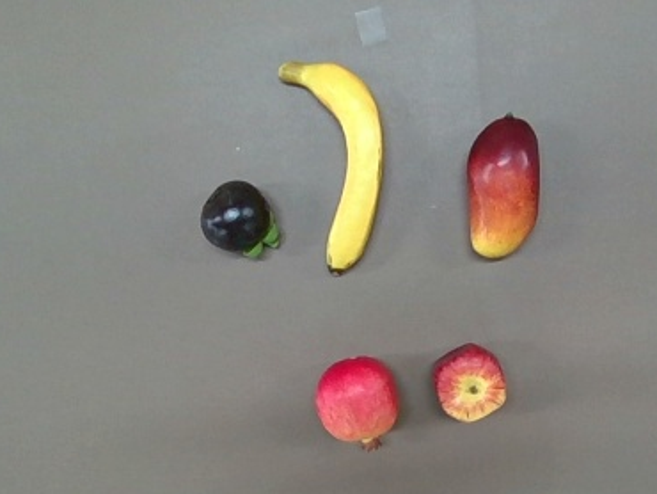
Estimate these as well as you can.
- What does the red fruit at [359, 404] measure across? No need to be exact.
- 73 millimetres.
- What's the distance between the red fruit at [359, 404] and the banana at [334, 84]? No need to be exact.
- 280 millimetres.
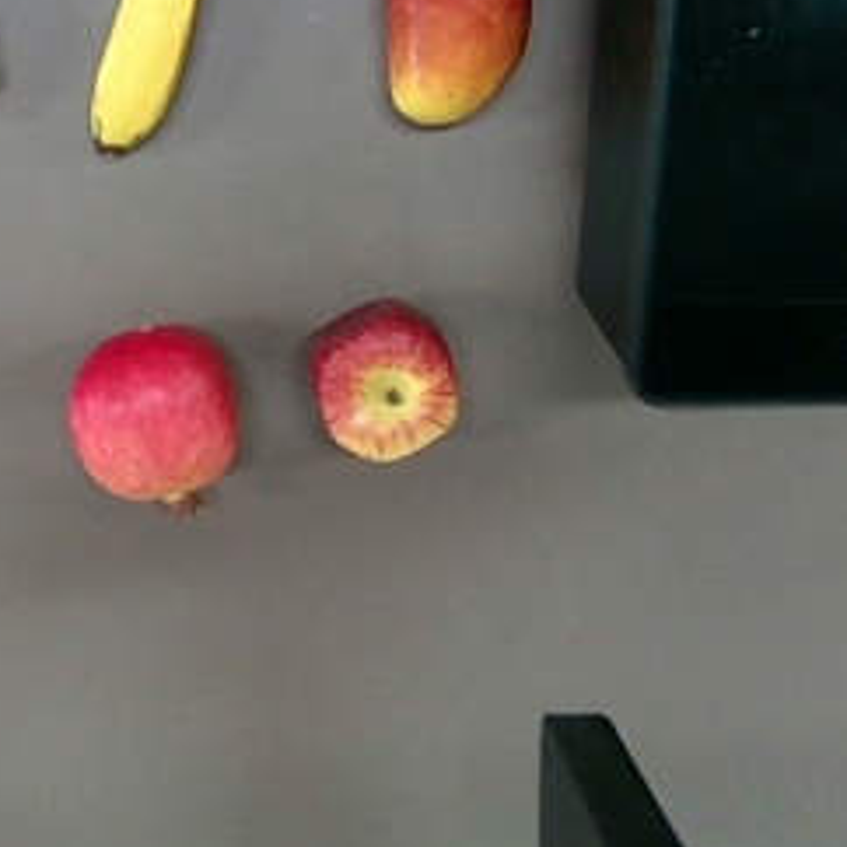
- What does the apple at [383, 372] measure across? No need to be exact.
- 60 millimetres.
- What's the distance between the apple at [383, 372] and the red fruit at [148, 400]? No need to be exact.
- 101 millimetres.
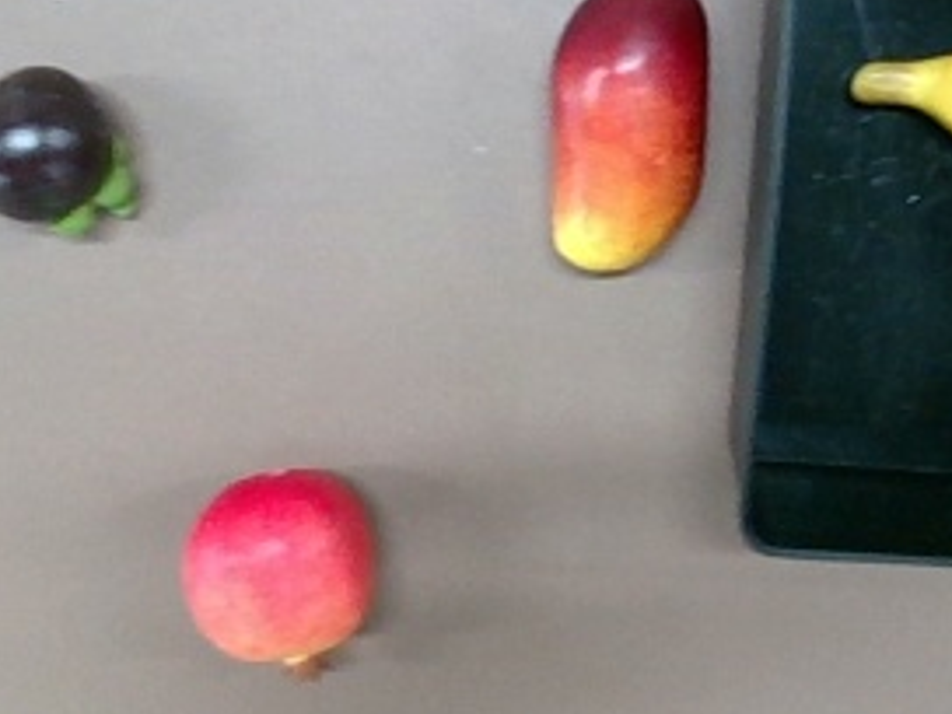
- What's the distance between the red fruit at [278, 558] and the dark purple round fruit at [36, 134]? No need to be exact.
- 189 millimetres.
